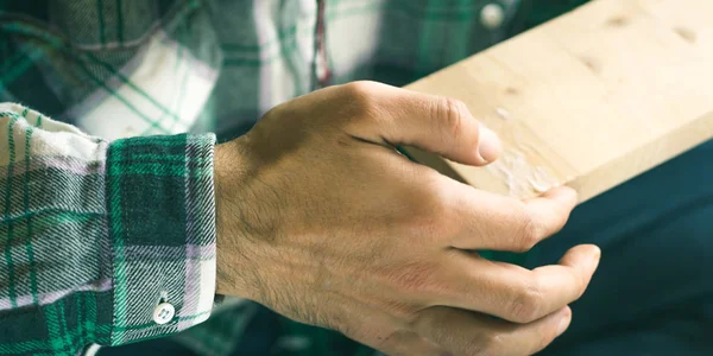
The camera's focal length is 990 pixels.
How far from the camera would you say the shirt cuff is? Answer in inches.
About 16.5 inches from the camera.

